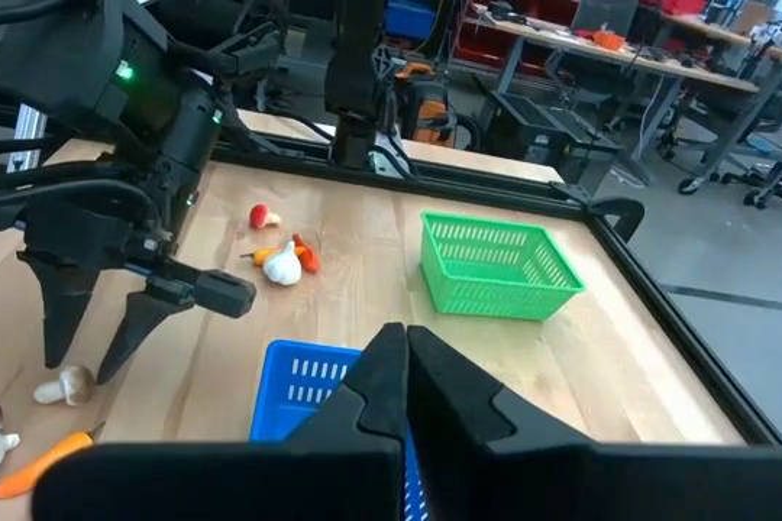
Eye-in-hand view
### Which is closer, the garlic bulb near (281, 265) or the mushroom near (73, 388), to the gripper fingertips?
mushroom

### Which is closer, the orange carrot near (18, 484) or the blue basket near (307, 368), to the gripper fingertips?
blue basket

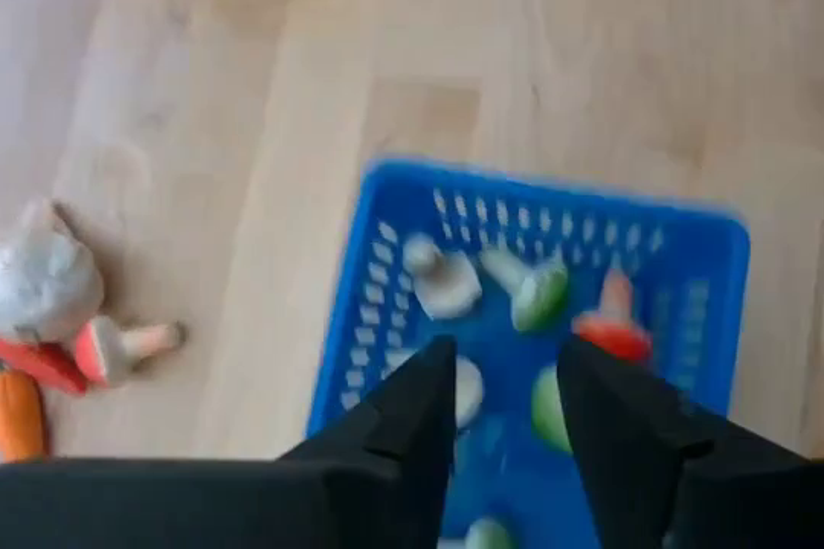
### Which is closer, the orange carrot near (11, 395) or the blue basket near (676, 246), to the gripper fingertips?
blue basket

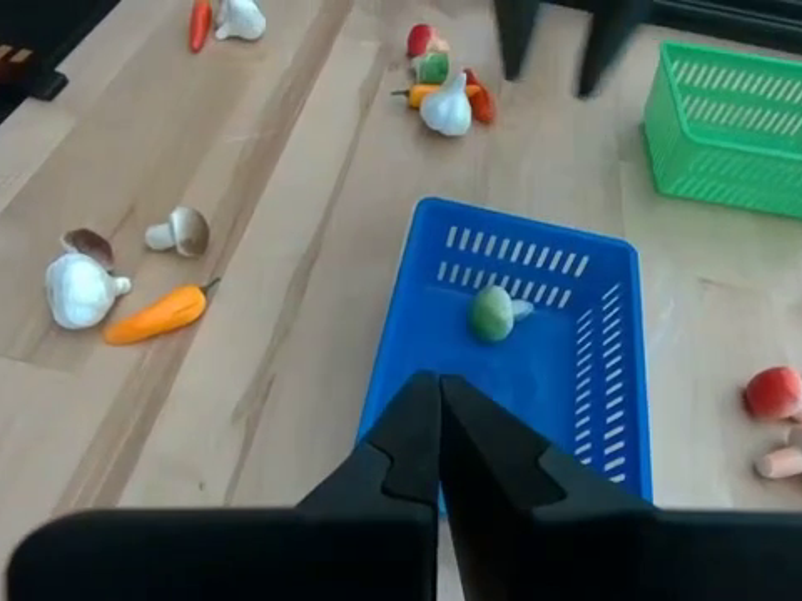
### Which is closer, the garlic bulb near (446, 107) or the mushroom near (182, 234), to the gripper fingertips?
mushroom

